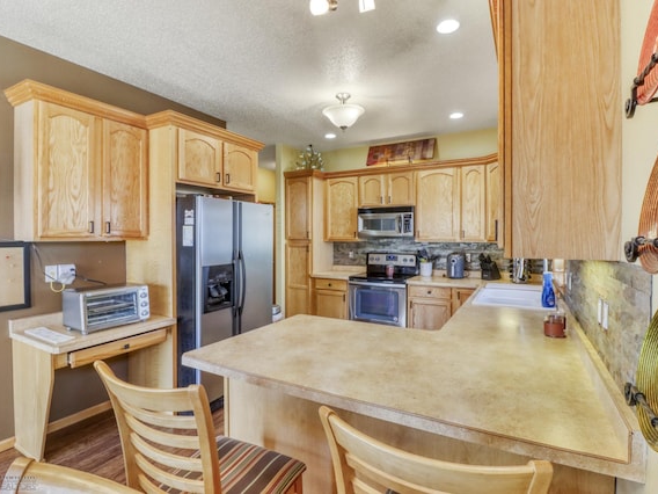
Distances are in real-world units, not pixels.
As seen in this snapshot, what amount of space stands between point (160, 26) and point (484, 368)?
2568 mm

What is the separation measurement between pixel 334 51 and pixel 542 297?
2233 mm

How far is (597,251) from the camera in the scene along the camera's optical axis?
97cm

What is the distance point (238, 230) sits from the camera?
10.1ft

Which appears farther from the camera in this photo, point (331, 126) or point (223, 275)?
point (331, 126)

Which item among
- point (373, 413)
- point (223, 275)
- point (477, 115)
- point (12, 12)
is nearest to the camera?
point (373, 413)

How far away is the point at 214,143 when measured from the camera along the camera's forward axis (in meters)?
3.12

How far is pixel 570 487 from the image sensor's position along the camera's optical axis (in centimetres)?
97

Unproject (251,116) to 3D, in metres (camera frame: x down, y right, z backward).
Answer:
(-1.38, -0.81, -3.73)

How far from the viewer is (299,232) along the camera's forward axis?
4.78 metres

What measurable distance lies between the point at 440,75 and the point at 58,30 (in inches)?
104

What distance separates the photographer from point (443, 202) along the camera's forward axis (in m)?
4.15

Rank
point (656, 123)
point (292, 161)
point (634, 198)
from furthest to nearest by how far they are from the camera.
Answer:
point (292, 161)
point (634, 198)
point (656, 123)

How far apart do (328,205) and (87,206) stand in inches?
116

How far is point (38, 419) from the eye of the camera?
86.7 inches

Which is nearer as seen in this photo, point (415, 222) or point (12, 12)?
point (12, 12)

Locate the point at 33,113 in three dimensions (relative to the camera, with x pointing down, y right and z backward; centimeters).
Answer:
(-84, -185, -225)

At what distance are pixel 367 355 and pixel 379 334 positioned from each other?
0.29 m

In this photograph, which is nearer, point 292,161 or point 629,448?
point 629,448

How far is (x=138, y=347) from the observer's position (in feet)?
8.48

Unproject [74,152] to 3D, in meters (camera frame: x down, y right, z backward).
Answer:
(-0.64, -1.72, -2.44)

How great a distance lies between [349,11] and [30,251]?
2590 millimetres

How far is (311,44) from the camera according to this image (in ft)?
7.75
